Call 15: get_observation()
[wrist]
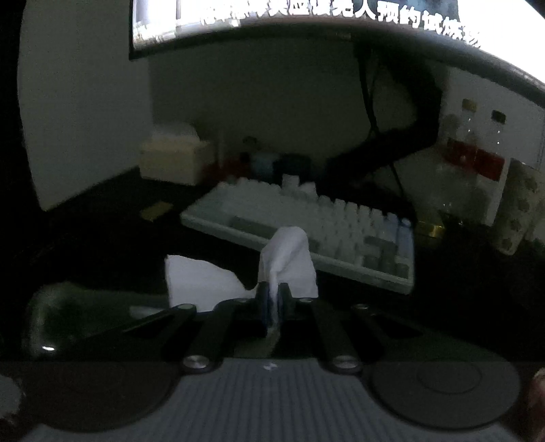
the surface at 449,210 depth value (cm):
45.2
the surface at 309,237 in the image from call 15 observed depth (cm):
31.4
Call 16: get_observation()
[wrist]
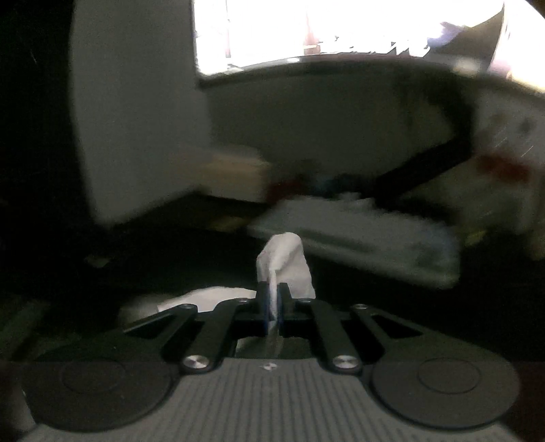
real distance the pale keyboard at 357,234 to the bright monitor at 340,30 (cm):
29.2
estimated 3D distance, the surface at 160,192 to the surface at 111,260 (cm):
58.6
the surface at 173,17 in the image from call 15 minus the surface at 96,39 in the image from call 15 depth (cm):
-26.0
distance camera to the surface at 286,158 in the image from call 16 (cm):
66.4
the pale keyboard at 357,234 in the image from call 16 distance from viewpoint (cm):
36.8
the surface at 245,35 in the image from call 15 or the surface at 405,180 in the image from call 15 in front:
surface at 245,35 in the image from call 15
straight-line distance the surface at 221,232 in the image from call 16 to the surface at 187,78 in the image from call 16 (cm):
58.9
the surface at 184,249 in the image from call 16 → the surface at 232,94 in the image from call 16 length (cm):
50.6
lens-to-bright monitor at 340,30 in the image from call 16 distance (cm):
26.1
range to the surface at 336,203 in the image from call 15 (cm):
37.7
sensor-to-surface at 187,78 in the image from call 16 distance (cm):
70.9
